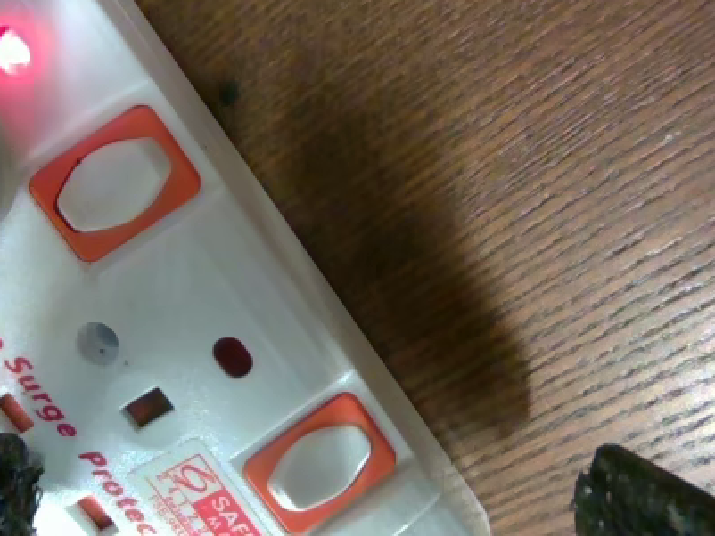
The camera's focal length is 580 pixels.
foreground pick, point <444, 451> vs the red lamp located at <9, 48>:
the red lamp located at <9, 48>
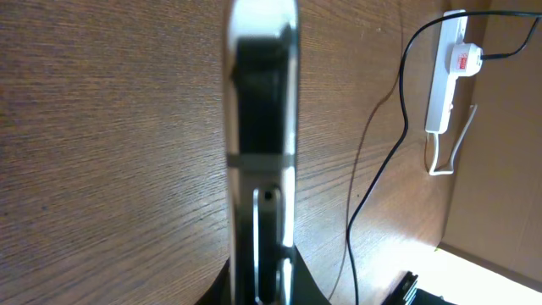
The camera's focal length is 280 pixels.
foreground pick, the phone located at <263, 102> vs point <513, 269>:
the phone located at <263, 102>
